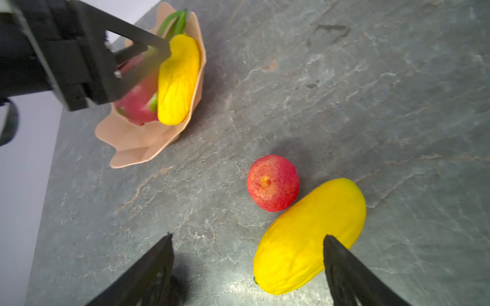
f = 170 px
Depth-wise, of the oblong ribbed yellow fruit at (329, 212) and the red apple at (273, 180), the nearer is the oblong ribbed yellow fruit.
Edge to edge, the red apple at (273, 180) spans 5.2cm.
